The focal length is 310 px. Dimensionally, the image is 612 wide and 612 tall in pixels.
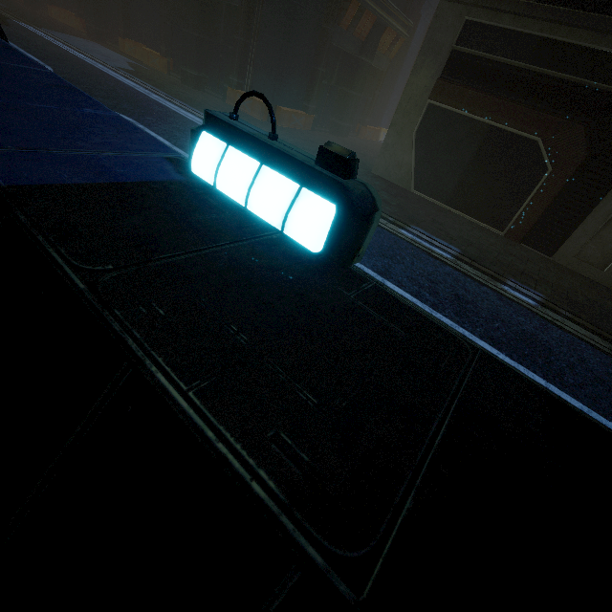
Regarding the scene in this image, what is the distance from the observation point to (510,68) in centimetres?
1035

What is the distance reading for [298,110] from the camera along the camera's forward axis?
17.7 m

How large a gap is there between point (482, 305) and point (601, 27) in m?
9.54

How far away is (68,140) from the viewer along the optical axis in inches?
76.0

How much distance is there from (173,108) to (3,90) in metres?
12.9

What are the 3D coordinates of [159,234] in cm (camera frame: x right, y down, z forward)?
(-67, -32, 139)

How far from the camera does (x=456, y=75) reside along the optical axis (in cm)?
1128

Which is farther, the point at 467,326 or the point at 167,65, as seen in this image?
the point at 167,65

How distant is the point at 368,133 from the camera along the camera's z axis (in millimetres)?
23938

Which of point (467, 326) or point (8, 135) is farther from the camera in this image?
point (467, 326)

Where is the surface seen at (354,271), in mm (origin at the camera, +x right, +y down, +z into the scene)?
(264, -191, 1673)

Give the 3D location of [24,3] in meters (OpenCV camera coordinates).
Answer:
(-25.29, -27.18, 27.48)

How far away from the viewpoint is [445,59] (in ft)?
37.1

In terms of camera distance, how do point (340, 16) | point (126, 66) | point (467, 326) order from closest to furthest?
1. point (467, 326)
2. point (340, 16)
3. point (126, 66)

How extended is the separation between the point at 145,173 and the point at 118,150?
0.38 m

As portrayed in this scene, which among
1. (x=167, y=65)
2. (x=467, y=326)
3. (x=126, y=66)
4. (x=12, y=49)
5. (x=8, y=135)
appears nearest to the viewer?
(x=8, y=135)

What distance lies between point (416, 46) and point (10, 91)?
2917 centimetres

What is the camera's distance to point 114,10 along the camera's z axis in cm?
2172

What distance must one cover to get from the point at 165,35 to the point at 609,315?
85.5 feet

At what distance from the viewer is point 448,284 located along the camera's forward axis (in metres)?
6.96

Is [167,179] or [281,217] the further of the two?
[167,179]

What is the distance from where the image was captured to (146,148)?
222 cm

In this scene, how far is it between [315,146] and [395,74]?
13703 millimetres
